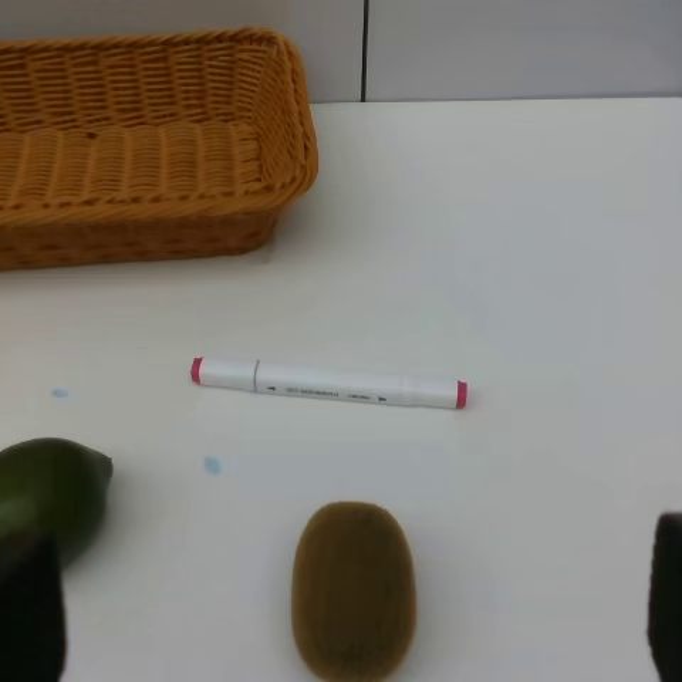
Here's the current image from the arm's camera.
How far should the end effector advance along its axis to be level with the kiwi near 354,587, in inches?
~7.6 inches.
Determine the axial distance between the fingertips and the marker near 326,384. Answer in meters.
~0.333 meters.
